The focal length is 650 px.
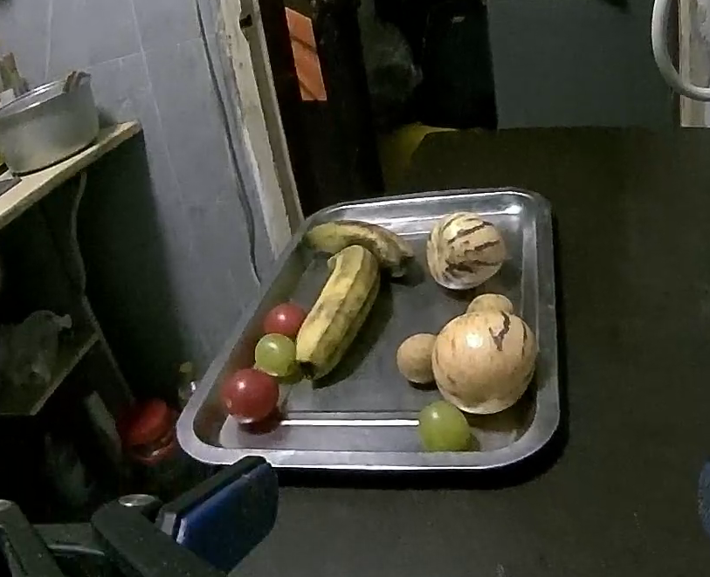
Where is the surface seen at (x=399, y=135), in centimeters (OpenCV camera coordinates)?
(12.7, -46.7, 195.5)

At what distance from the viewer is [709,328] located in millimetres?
347

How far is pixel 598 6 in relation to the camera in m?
1.149

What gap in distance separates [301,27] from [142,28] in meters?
0.760

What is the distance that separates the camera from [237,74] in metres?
1.053

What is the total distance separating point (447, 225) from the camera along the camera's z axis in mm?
416

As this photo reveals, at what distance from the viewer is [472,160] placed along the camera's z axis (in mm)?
647

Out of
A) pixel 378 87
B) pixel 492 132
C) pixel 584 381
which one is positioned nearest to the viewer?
pixel 584 381

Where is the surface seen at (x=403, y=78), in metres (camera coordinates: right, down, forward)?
(0.124, -0.609, 1.826)

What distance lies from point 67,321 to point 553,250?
3.617 ft

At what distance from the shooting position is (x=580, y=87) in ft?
4.092

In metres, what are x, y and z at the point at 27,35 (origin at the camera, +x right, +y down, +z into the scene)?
(-0.675, -0.491, 1.111)

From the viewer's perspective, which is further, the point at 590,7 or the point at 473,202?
the point at 590,7

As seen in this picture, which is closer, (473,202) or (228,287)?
(473,202)

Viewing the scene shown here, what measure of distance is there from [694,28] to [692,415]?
0.750 m

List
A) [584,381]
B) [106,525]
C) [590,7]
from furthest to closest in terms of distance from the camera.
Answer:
[590,7] > [584,381] > [106,525]

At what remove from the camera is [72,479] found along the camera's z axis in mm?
1347

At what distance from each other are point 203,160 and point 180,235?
0.175 meters

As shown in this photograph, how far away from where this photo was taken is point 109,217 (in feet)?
4.160

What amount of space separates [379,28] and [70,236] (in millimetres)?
1095

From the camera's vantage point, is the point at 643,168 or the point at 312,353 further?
the point at 643,168

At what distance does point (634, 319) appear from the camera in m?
0.371

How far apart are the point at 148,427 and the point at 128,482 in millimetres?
220
